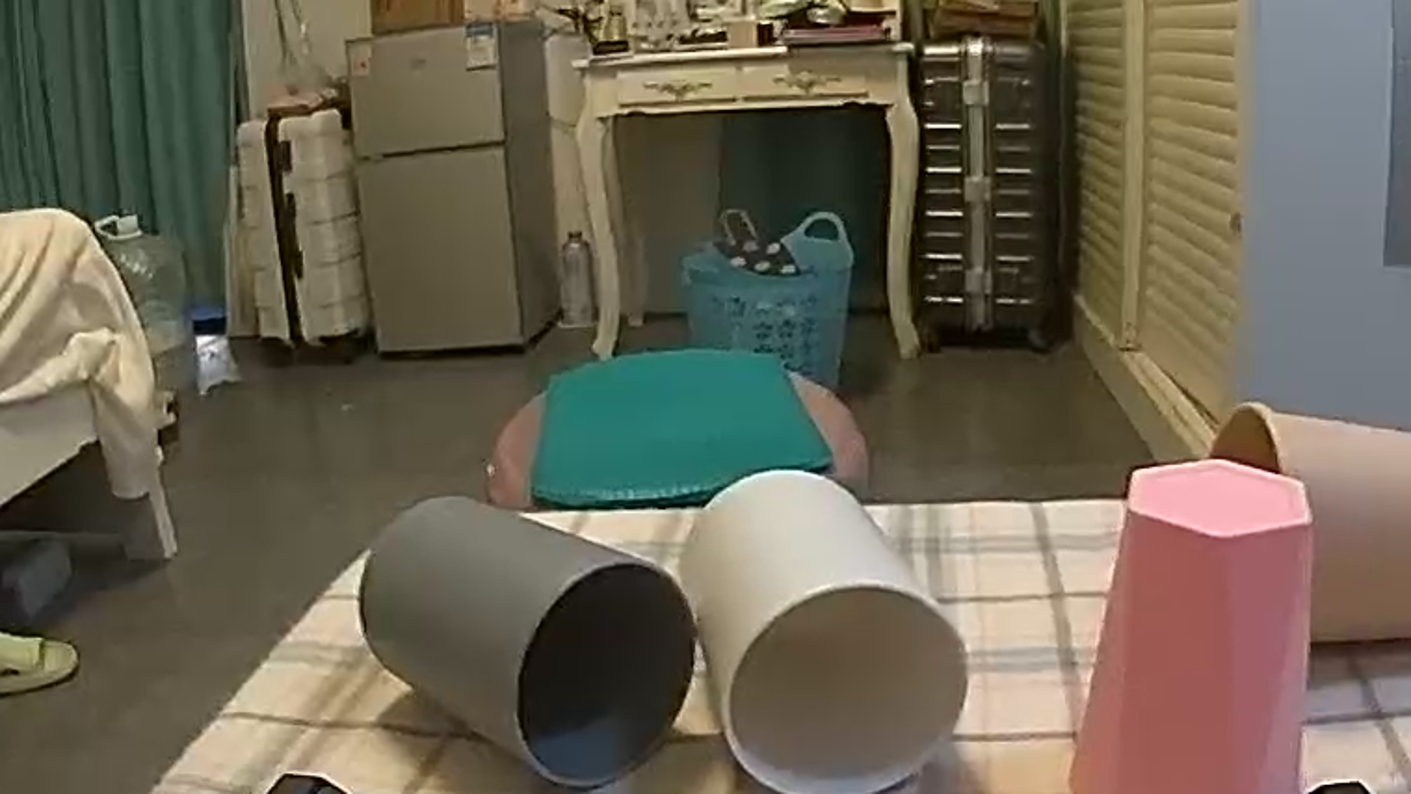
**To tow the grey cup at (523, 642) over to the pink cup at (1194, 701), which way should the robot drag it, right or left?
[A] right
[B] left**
[A] right

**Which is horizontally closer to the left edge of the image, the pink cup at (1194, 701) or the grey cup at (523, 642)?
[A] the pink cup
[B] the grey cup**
[B] the grey cup

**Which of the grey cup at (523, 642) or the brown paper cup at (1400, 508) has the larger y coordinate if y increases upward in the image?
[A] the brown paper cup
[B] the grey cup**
[A] the brown paper cup

